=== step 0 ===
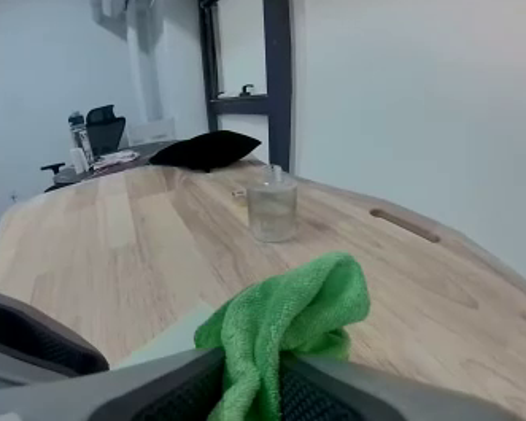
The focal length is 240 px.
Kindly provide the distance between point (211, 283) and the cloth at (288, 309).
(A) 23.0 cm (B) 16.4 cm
B
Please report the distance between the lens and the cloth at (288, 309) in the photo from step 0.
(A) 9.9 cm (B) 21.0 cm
A
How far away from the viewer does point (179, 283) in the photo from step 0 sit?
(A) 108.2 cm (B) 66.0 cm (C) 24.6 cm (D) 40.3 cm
C
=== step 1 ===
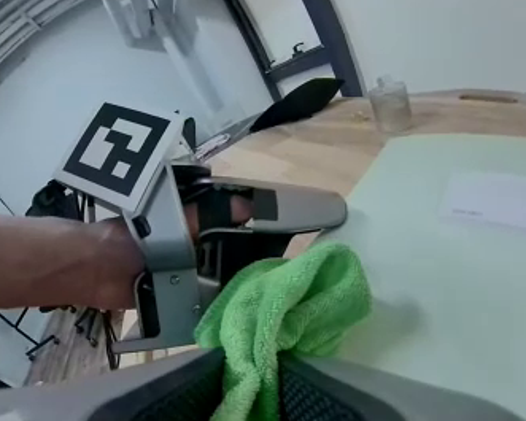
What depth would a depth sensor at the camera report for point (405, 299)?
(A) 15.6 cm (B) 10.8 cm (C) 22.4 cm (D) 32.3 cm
B
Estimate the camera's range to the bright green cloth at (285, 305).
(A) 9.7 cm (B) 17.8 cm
A
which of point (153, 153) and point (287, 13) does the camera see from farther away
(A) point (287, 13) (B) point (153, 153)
A
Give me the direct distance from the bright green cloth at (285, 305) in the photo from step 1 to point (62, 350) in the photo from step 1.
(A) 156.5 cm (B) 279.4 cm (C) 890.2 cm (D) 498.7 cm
B
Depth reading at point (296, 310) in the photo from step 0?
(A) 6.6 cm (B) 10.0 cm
B
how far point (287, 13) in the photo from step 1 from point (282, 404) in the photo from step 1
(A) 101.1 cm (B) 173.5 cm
B
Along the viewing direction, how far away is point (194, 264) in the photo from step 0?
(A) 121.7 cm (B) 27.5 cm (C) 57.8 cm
B
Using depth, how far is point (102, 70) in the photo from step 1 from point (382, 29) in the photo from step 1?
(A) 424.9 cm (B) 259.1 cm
B
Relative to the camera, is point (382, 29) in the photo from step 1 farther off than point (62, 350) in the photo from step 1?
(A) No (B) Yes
A
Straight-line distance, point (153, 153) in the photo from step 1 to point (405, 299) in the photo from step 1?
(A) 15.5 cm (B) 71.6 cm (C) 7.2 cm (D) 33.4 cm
A
